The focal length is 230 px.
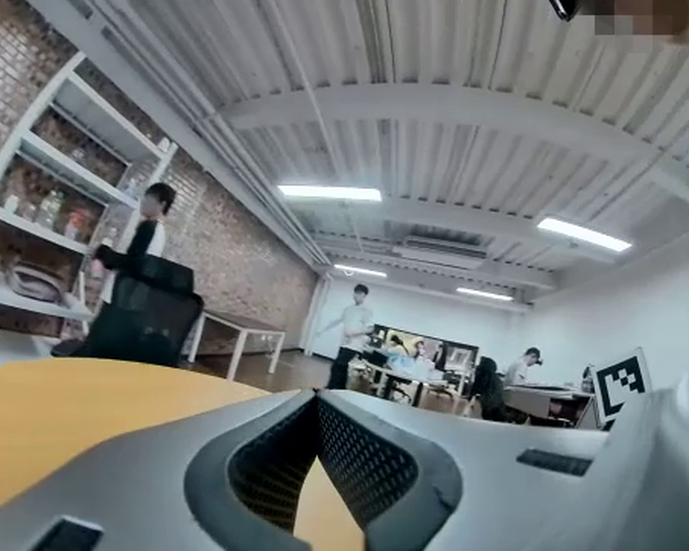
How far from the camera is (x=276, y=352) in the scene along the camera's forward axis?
4036 millimetres

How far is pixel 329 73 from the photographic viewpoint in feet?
5.565

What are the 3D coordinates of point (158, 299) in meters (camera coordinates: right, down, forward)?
(-1.038, 0.137, 1.070)

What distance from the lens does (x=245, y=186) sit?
3.533m

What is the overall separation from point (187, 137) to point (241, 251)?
2.076m

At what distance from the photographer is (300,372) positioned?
4.508m

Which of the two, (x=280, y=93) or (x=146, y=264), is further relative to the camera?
(x=280, y=93)

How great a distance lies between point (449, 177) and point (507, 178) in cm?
69.6

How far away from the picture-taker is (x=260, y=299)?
15.579 feet

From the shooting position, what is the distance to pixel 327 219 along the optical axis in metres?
4.952

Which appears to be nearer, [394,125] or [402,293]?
[394,125]

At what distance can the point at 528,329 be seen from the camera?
5.037 meters

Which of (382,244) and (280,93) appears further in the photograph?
(382,244)

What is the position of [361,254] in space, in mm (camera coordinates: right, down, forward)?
(402, -489, 5498)

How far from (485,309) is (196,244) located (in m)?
6.402

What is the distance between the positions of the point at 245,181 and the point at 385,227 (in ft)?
9.146

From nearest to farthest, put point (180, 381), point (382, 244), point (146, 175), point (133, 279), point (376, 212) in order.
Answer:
point (180, 381), point (133, 279), point (146, 175), point (376, 212), point (382, 244)

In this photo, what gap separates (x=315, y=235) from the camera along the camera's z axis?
18.959 feet

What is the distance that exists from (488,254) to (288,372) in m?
4.773

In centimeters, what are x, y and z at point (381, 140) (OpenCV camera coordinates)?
(42.6, -150.8, 237.7)

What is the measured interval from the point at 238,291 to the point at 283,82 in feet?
11.018

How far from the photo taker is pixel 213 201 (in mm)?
3017

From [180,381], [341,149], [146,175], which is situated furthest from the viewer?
[341,149]
